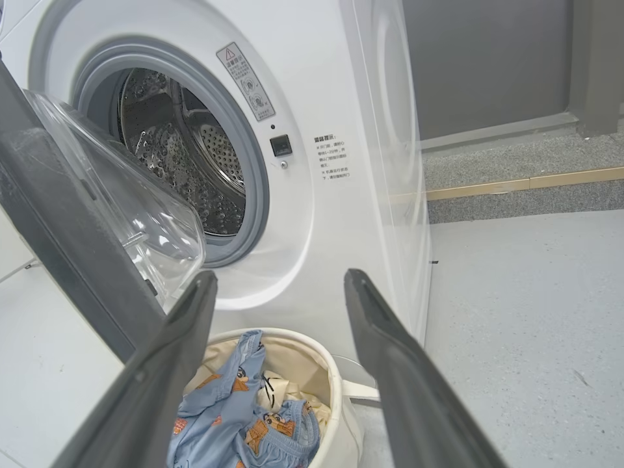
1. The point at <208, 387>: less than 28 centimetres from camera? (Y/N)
N
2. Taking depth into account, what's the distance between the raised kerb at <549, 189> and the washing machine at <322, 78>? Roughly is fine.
87 centimetres
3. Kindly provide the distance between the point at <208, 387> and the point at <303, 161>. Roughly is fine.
33 centimetres
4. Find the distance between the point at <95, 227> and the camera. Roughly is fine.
19 centimetres
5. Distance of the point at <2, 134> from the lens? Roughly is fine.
16 centimetres
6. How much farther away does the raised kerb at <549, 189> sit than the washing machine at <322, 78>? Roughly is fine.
61 centimetres
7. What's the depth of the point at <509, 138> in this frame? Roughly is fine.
114 centimetres
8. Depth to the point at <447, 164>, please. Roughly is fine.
110 centimetres
